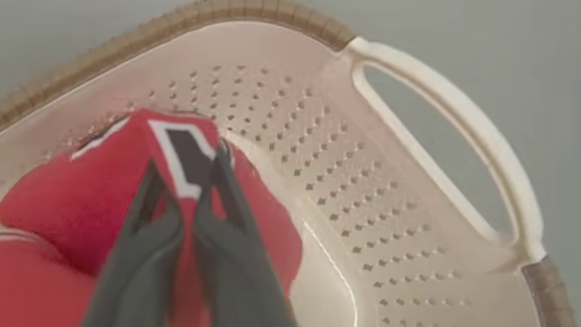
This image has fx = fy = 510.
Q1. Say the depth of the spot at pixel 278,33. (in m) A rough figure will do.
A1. Looks like 0.24 m.

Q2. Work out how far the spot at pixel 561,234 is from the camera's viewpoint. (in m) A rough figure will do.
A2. 0.41 m or so.

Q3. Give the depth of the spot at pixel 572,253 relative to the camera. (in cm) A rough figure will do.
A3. About 41 cm.

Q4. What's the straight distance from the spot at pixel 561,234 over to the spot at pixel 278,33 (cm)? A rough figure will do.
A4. My estimate is 29 cm.

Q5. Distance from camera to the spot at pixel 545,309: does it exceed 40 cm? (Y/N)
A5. N.

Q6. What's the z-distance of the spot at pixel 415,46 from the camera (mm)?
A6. 425 mm or so.

